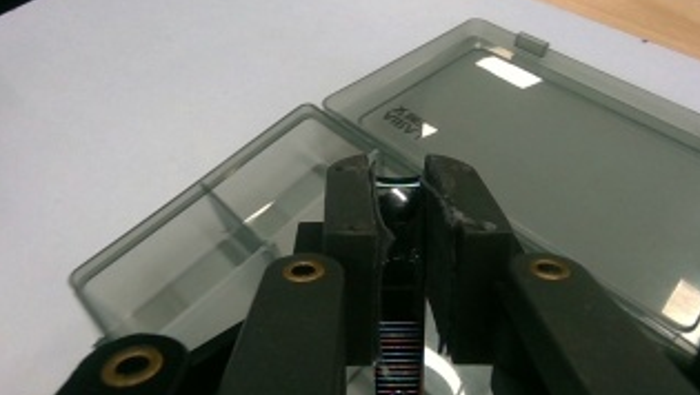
[request] Looking at this photo, is the spot at pixel (227,291) or the spot at pixel (18,29) farther from where the picture was taken?
[reply] the spot at pixel (18,29)
[request] whats closer to the camera the spot at pixel (203,94) or the spot at pixel (5,41)
[reply] the spot at pixel (203,94)
[request] Can you tell how far the spot at pixel (265,305) is from the camera?
[reply] 6.7 cm
[request] i need the depth for the spot at pixel (225,287)
[reply] 22.5 cm
[request] Guess how far the spot at pixel (118,165) is from the lens.
[reply] 28.3 cm
